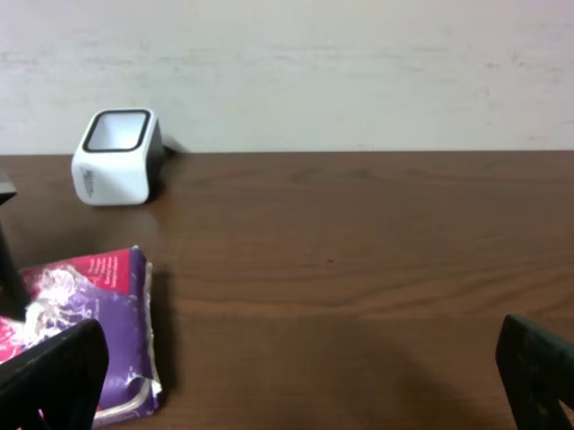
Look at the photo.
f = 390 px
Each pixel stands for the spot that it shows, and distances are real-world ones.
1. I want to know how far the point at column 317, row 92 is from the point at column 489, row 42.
Around 23.2 cm.
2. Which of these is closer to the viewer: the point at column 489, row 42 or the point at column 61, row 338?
The point at column 61, row 338.
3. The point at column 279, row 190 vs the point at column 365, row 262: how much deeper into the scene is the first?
Around 12.5 cm.
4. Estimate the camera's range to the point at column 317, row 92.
Around 53.8 cm.
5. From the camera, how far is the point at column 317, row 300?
Around 33.6 cm.
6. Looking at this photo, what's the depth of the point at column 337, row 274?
Around 36.4 cm.
